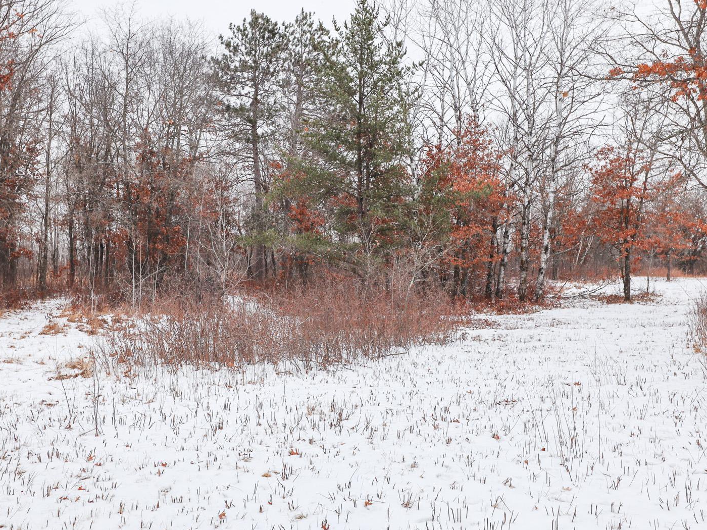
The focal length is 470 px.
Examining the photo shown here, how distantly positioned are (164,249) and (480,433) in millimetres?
21645

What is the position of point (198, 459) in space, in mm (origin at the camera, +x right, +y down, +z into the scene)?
(-1575, 1964, 4768)

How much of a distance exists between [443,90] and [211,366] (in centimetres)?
1840

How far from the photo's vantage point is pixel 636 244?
2276cm

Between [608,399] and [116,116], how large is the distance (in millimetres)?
26279

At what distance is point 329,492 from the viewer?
4.03m

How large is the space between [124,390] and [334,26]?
14.0m

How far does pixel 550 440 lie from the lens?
5221 mm

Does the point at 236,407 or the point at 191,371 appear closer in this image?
the point at 236,407

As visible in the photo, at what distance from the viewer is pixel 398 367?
9285 mm

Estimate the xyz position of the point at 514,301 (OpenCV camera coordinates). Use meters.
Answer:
(7.27, 1.64, 21.81)

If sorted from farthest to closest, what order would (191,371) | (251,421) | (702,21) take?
1. (702,21)
2. (191,371)
3. (251,421)

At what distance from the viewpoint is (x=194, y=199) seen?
2189 centimetres

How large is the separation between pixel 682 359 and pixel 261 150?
70.4 feet

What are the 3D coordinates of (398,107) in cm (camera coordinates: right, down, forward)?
(156, -558, 1668)

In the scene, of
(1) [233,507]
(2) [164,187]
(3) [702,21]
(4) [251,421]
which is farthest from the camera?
(2) [164,187]

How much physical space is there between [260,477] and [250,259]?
17794mm

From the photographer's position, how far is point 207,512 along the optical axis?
370 centimetres

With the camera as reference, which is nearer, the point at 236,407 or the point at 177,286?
the point at 236,407

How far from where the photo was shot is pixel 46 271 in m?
26.3

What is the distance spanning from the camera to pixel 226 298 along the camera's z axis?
11.3 m

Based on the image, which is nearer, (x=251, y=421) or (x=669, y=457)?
(x=669, y=457)

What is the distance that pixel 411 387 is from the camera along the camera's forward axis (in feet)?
25.1
